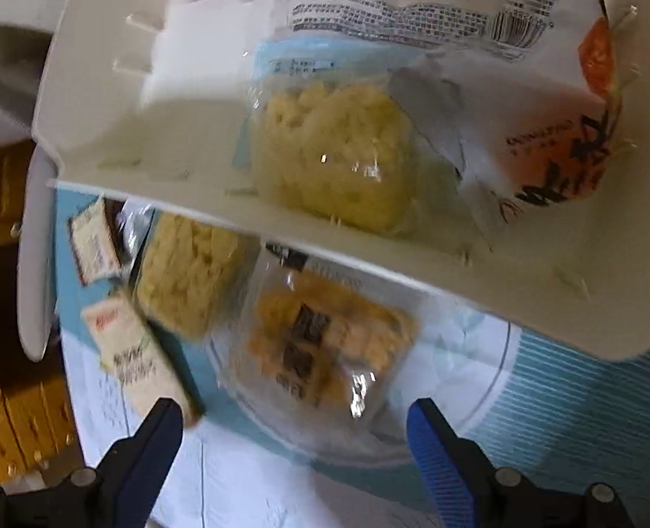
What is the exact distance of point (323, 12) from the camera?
14.6cm

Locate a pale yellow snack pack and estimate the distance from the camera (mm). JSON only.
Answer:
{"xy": [192, 277], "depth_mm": 204}

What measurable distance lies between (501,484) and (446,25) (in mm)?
167

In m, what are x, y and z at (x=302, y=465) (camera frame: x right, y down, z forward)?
(-0.014, 0.148, 0.238)

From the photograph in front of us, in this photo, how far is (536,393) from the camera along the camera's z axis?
171 millimetres

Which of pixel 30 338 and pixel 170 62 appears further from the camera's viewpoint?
pixel 30 338

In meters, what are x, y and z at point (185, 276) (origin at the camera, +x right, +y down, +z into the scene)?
(-0.083, 0.007, 0.207)

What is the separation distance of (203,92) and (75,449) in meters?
1.48

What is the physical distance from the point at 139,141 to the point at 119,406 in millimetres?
257

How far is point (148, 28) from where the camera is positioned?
208mm

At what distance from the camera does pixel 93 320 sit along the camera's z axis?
0.23 meters

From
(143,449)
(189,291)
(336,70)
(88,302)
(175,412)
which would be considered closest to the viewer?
(143,449)

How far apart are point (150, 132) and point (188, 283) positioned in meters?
0.12

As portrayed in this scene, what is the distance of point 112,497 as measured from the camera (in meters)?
0.06

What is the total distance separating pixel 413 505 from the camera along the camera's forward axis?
0.21 m

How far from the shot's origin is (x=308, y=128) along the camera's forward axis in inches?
5.73

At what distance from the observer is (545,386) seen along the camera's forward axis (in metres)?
0.17

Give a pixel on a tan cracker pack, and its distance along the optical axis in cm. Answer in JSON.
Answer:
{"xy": [139, 360], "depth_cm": 24.2}

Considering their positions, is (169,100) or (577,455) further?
(169,100)

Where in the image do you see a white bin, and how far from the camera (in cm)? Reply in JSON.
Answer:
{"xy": [103, 93], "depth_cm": 19.8}
